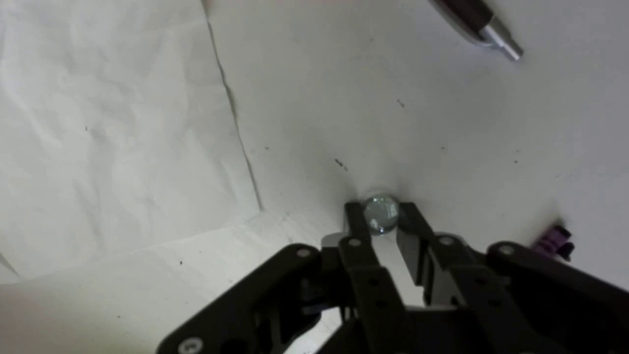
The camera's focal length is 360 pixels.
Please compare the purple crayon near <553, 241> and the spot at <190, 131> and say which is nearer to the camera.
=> The spot at <190, 131>.
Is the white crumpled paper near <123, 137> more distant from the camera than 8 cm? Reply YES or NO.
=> YES
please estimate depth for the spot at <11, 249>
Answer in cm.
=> Approximately 15.5 cm.
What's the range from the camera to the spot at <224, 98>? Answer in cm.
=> 15.0 cm, roughly.
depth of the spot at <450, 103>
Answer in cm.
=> Around 16.4 cm.
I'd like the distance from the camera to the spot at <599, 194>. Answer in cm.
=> Around 18.9 cm.
